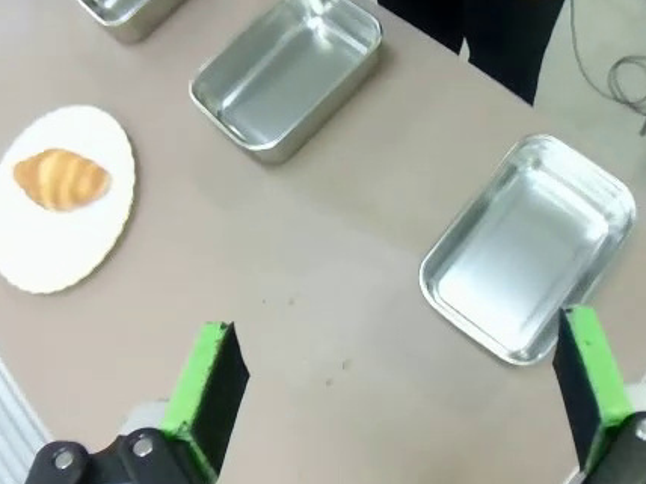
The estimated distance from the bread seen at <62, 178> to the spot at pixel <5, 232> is 0.119m.
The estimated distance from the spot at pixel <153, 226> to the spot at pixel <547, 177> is 0.401m.
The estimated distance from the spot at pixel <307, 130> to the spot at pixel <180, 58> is 0.208m.
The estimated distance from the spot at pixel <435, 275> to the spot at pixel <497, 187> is 0.097m.
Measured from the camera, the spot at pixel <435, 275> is 0.483m away.
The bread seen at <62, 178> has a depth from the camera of 0.554m.
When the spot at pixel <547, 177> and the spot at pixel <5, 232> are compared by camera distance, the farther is the spot at pixel <5, 232>.
